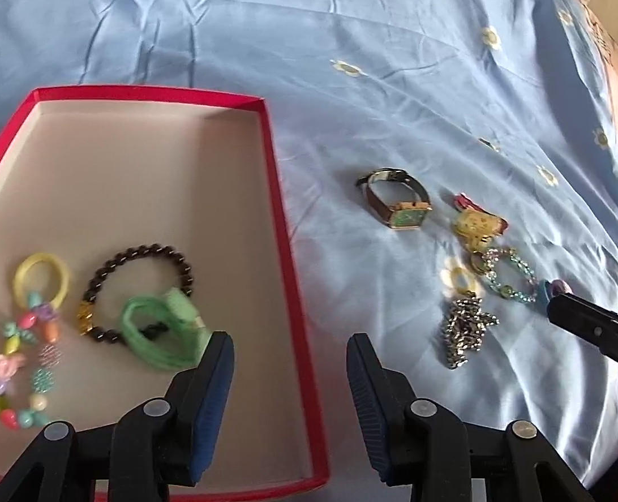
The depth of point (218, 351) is 0.10 m.
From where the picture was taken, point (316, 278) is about 0.22 m away.
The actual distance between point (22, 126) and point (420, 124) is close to 0.40 m.
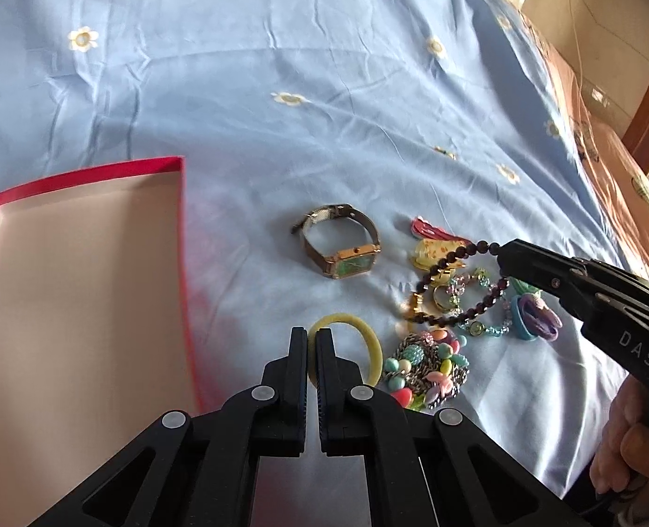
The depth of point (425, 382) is 0.16 m.
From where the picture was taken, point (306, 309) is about 0.18 m away.
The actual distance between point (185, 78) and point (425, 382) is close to 0.43 m.
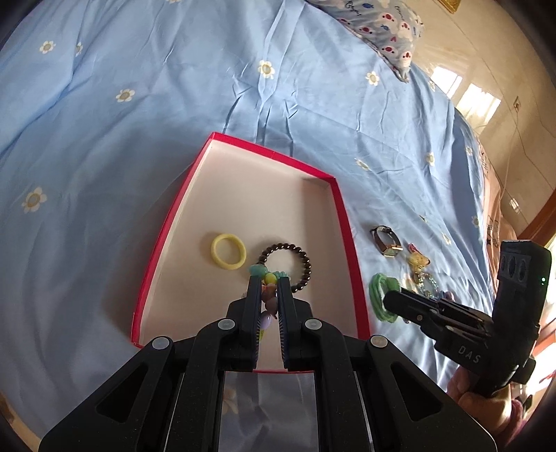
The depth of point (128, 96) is 0.33 m.
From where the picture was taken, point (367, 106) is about 0.49 m away.
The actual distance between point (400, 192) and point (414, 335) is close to 0.39 m.
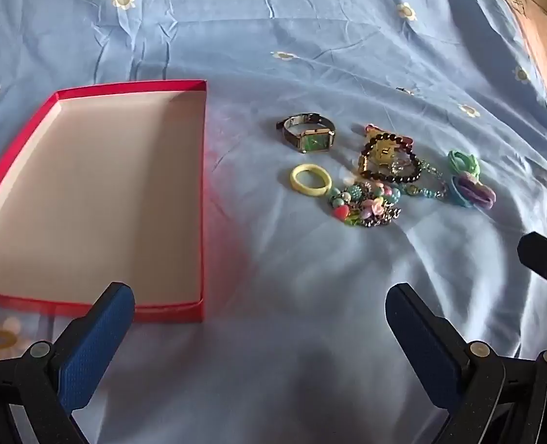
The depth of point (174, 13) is 0.44 m.
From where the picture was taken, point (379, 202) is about 0.23 m away.
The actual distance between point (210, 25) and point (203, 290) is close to 0.51 m.
